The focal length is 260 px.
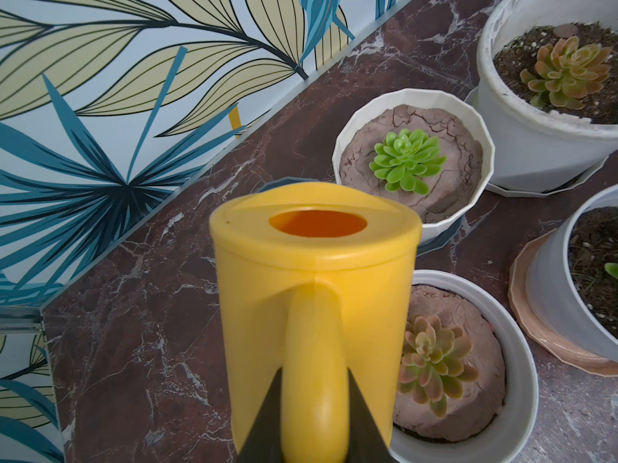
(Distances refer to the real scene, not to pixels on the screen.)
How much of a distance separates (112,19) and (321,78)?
290 mm

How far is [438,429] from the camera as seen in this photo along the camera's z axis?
20.3cm

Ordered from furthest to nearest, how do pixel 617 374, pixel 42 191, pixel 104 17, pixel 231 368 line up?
pixel 42 191, pixel 104 17, pixel 617 374, pixel 231 368

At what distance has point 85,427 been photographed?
0.382m

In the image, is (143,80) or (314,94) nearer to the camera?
(143,80)

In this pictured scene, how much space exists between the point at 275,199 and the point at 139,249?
16.64 inches

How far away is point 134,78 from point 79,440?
48.0 cm

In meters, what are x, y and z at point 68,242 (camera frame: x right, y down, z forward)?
(-0.402, 0.017, 0.440)

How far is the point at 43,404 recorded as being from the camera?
448 mm

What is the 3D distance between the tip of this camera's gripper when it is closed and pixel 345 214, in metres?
0.066

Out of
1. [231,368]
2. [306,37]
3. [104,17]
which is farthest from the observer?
[306,37]

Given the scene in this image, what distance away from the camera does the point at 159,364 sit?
0.379 metres

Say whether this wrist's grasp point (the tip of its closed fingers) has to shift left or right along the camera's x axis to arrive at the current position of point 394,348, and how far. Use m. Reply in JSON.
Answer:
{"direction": "right", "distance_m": 0.035}

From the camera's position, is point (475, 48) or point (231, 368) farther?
point (475, 48)

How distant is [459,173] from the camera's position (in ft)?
0.786

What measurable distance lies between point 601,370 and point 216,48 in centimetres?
56.5

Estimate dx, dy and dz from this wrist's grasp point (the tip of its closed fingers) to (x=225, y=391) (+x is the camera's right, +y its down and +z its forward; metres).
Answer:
(-0.110, 0.146, 0.248)

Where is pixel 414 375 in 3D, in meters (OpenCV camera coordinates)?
(0.080, 0.102, 0.196)

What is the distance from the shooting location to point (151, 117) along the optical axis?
14.96 inches

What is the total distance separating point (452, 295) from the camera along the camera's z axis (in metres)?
0.222

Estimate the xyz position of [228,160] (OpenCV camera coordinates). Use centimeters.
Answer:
(-13.9, -11.5, 45.3)

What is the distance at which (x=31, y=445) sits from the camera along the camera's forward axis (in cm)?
40.6

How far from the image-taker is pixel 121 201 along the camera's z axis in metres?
0.445

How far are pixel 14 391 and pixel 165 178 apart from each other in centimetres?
40.2

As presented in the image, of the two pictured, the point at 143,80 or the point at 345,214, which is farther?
the point at 143,80

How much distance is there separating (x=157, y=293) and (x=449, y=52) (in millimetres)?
577

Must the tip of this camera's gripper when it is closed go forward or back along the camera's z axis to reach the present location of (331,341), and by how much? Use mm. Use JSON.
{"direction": "back", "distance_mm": 30}
